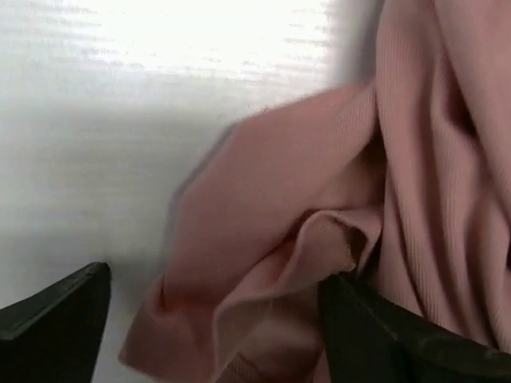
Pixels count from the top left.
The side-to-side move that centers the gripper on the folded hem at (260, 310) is 0.6in to the right.
